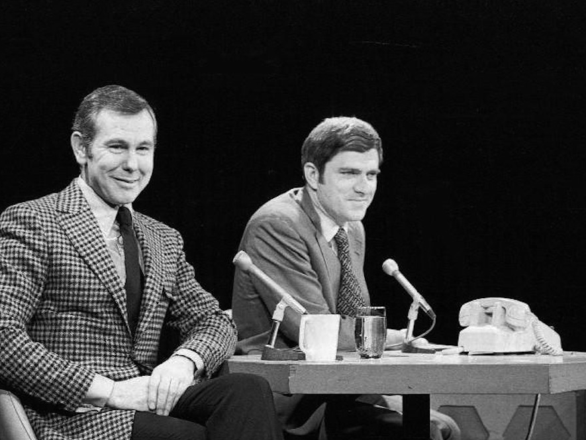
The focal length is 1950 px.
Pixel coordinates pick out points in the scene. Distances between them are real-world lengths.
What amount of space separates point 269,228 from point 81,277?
1453 millimetres

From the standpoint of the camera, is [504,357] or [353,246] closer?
[504,357]

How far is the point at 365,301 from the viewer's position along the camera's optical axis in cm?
591

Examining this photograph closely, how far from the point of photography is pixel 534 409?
5.40 metres

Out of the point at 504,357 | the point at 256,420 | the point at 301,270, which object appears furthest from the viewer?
the point at 301,270

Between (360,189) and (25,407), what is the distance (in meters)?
2.05

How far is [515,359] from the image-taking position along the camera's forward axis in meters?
4.40

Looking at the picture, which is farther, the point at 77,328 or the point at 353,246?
the point at 353,246

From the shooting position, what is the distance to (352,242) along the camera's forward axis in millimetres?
6422

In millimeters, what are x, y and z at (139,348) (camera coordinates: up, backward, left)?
(-288, -4374, 344)

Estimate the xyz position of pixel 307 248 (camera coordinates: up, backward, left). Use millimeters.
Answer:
(-84, -5688, -42)

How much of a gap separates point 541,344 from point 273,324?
0.78 metres

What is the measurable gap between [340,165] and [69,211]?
165 cm

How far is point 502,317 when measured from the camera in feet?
16.1

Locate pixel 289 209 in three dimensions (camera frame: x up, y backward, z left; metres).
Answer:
(0.03, -5.80, 0.01)

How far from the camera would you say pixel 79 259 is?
4.24m

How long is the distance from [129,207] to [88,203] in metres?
0.18

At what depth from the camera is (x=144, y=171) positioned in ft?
15.3

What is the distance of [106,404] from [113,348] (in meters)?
0.29

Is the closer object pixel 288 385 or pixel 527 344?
pixel 288 385

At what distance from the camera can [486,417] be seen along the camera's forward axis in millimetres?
7546

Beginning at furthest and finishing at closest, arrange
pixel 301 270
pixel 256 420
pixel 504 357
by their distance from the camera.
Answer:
pixel 301 270 > pixel 504 357 > pixel 256 420

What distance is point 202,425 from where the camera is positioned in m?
4.07
